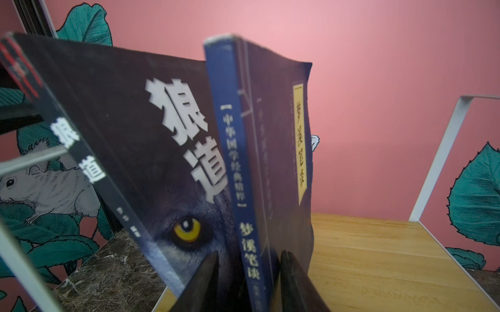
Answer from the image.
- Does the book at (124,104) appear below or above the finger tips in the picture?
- Above
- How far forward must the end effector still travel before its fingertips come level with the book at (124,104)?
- 3.7 cm
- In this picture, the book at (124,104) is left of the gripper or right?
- Left
